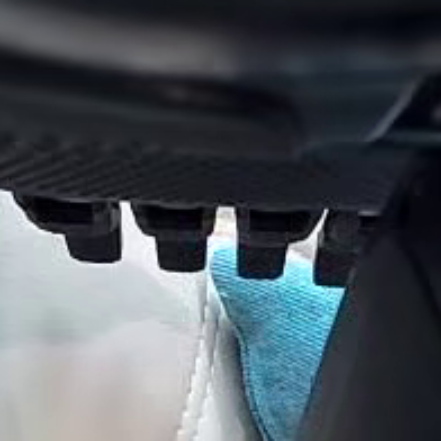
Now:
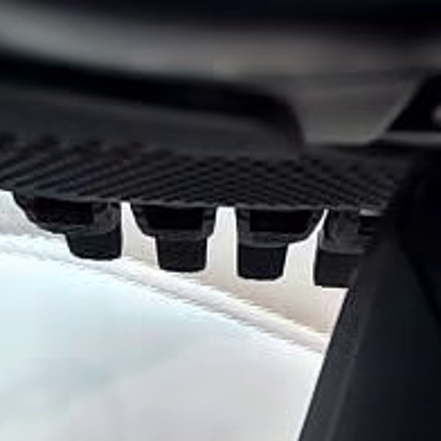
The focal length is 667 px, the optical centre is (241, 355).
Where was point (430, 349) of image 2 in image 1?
on the gripper
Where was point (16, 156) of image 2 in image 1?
on the gripper
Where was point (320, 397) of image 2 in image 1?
on the gripper
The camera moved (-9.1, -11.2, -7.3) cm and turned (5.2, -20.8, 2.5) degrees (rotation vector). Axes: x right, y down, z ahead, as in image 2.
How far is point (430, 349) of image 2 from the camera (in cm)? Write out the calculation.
In image 1: it moves with the camera, so can't triangulate
Depth ~ 5.0 cm
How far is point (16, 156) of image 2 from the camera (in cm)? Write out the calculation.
In image 1: it moves with the camera, so can't triangulate
Depth ~ 6.9 cm
